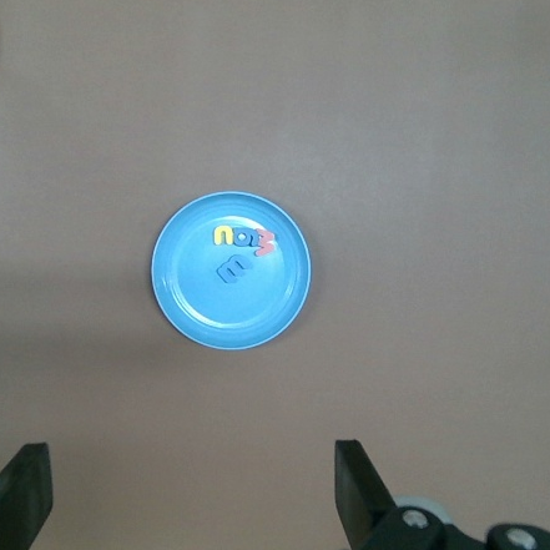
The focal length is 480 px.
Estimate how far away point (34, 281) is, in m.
0.63
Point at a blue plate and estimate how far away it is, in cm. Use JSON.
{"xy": [230, 263], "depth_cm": 61.7}
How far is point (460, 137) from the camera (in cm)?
60.0
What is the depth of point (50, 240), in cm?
62.1
